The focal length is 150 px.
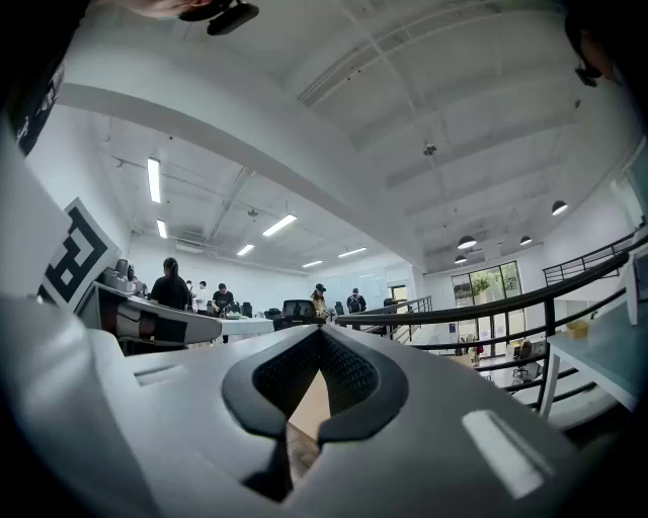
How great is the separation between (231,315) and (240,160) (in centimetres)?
305.8

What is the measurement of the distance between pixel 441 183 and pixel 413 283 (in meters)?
3.416

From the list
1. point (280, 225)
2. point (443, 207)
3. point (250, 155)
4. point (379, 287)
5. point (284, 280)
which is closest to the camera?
point (250, 155)

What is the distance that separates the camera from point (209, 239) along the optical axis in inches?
196.78

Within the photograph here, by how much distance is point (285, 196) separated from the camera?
3631 millimetres

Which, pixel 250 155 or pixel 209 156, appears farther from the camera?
pixel 209 156

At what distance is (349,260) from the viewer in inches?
257.05

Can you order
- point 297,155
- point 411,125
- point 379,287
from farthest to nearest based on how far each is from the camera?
point 379,287, point 411,125, point 297,155

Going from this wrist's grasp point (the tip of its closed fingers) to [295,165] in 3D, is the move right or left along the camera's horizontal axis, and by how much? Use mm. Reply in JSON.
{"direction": "left", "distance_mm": 240}

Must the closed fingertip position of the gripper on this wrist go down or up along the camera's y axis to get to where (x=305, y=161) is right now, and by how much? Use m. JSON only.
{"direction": "up", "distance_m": 0.941}

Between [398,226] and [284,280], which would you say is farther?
[284,280]

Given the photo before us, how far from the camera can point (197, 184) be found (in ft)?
8.565

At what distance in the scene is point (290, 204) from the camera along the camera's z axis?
3.965 m

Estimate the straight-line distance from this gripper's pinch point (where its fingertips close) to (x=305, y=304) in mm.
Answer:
1386

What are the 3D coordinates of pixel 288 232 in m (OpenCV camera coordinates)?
(-1.300, -0.799, 5.449)

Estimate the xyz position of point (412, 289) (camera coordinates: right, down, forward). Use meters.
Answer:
(3.176, 1.283, 4.957)

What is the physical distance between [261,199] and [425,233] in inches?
229.11

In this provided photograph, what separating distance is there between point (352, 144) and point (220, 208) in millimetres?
3548

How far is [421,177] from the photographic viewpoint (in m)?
3.089

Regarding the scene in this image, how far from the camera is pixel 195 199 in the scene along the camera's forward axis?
3.059m

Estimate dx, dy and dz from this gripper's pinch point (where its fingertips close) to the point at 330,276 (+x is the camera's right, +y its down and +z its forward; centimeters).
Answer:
(31.0, 96.0, 667.4)

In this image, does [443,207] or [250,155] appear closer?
[250,155]

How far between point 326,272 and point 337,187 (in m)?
5.515

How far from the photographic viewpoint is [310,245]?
6690mm

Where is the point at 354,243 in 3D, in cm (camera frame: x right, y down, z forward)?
(134.3, -46.8, 652.0)

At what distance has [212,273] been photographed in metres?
5.045

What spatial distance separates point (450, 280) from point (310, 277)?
632.9 cm
